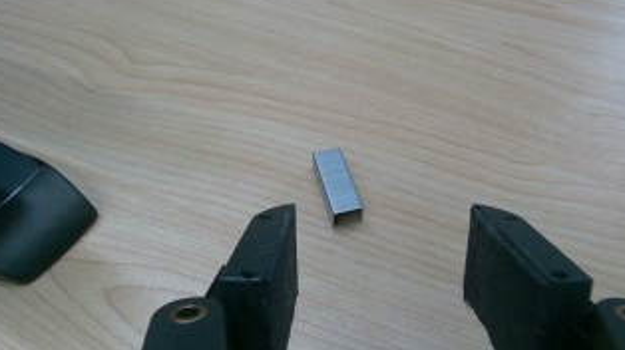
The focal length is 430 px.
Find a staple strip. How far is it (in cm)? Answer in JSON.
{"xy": [337, 183], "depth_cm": 17.8}
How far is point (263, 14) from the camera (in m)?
0.273
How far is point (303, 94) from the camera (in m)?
0.228
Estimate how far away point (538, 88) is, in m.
0.236
